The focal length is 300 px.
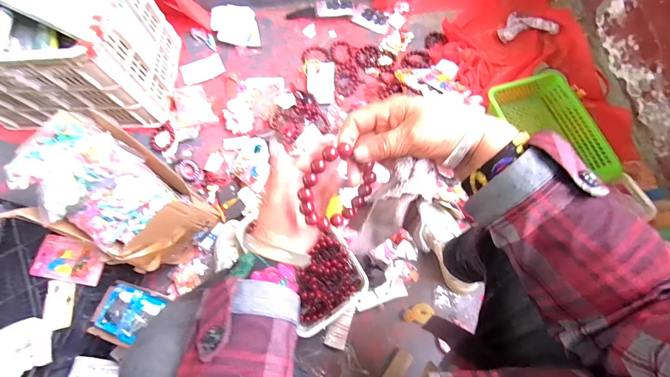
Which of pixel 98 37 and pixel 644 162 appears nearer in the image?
pixel 98 37

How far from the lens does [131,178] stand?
537 mm

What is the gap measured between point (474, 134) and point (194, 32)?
1.051 metres

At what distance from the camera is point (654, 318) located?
20.7 centimetres

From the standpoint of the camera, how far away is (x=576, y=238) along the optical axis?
0.244 metres

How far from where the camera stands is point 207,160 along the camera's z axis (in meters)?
0.861

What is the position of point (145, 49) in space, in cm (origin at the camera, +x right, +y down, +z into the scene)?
(-51.7, -37.9, 82.3)

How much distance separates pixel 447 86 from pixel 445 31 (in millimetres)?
206

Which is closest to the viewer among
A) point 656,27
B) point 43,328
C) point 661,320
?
point 661,320

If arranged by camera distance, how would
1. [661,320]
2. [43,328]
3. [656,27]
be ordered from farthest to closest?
[656,27], [43,328], [661,320]

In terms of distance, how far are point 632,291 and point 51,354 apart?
0.833 m

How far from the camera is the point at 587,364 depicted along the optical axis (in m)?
0.251

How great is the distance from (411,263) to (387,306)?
120 millimetres

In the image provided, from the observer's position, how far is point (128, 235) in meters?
0.555

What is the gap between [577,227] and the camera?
0.244 metres

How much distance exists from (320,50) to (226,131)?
0.409 m

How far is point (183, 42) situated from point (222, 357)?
3.431 ft

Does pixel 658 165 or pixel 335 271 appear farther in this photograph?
pixel 658 165

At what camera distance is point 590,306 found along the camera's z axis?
0.815 ft

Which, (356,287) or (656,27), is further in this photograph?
(656,27)

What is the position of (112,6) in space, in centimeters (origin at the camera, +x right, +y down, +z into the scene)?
(-51.0, -41.7, 69.2)

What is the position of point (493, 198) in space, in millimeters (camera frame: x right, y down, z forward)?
(144, 9, 274)

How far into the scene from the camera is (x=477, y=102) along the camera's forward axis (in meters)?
0.838
